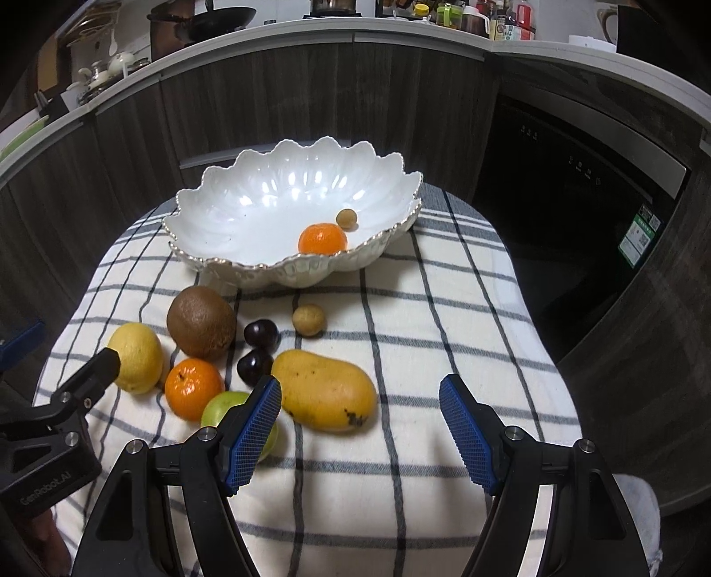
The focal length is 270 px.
Operator: Has the spot at pixel (347, 354) got more than 3 inches of space between it and the camera?
Robot: yes
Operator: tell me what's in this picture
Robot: a black gripper with blue pads reaches over a checked tablecloth with assorted fruit and a white scalloped bowl holding two pieces of fruit.
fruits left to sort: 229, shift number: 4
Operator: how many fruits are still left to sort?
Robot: there are 229 fruits left to sort.
Operator: distance from camera to the tan round fruit at (308, 320)?
Robot: 8.3 inches
Operator: Which has the lower depth value, the lemon at (136, 357) or the little tan fruit at (345, 219)?
Robot: the lemon
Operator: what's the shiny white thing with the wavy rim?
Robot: a scalloped bowl
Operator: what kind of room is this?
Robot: a kitchen
